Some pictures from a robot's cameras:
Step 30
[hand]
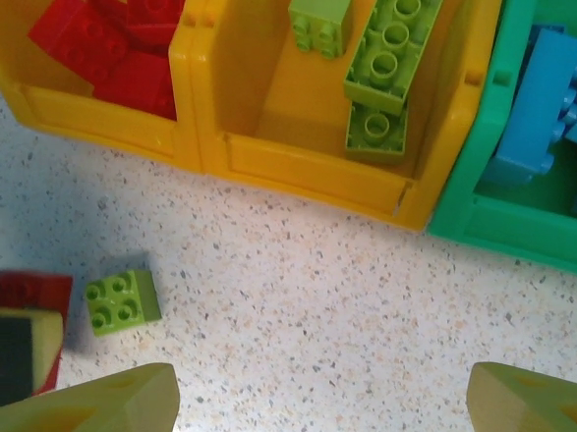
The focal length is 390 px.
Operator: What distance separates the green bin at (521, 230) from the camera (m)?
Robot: around 0.176 metres
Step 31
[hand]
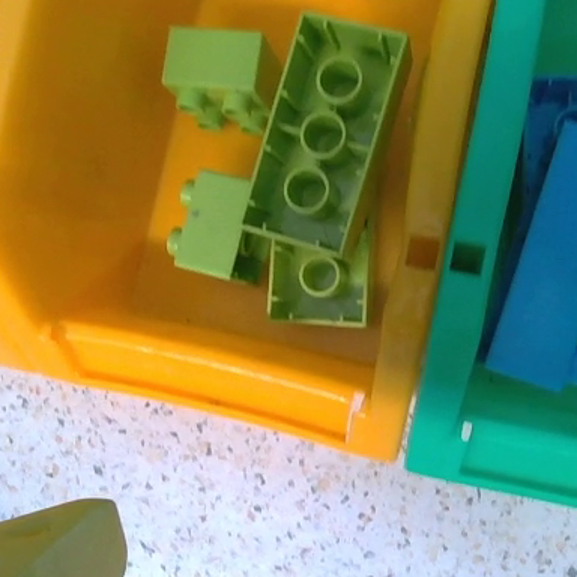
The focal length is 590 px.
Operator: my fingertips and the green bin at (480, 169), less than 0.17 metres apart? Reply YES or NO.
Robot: YES
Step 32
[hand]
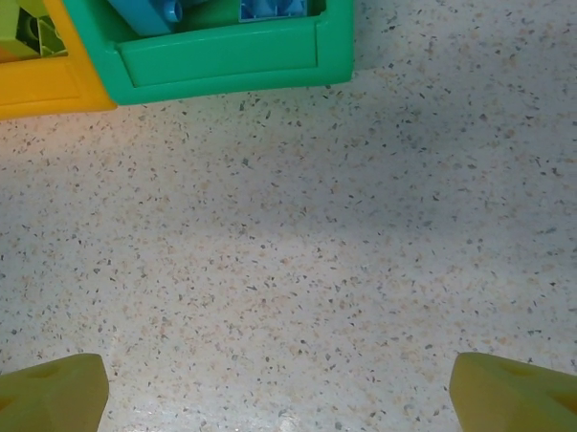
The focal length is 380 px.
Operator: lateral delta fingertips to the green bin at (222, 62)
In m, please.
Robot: left by 0.025 metres
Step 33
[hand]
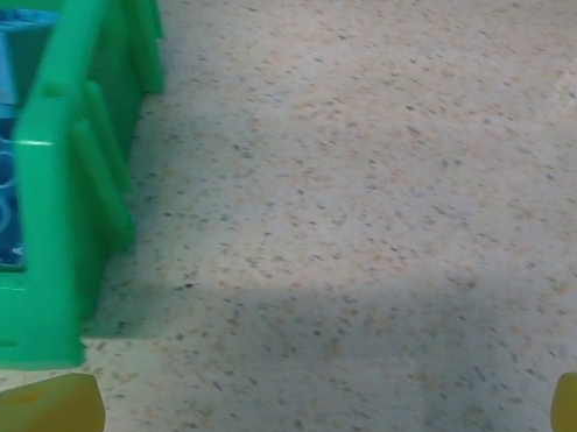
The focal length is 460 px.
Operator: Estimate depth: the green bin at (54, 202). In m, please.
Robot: around 0.113 metres
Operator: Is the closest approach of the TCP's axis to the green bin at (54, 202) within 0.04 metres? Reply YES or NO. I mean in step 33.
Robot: NO
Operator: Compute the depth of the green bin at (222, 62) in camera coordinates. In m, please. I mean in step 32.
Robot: around 0.170 metres
